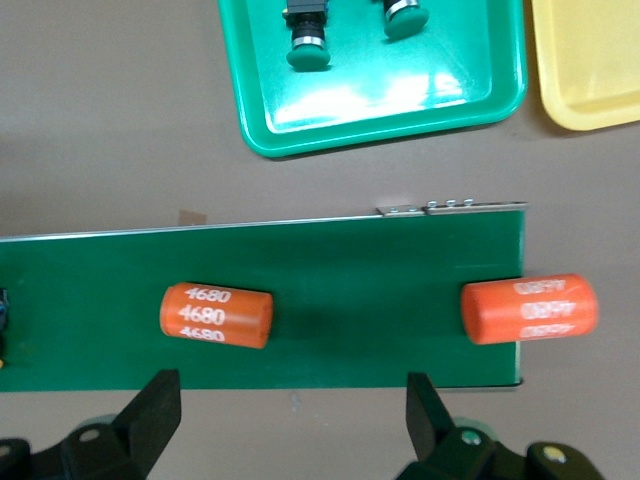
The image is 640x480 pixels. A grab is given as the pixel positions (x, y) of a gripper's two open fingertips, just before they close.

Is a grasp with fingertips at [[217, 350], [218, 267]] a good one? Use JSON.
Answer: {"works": true}

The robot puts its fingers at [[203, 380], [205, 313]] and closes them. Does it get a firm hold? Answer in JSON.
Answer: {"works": false, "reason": "finger_hits_object"}

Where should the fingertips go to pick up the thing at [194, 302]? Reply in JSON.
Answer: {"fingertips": [[219, 345], [220, 274]]}

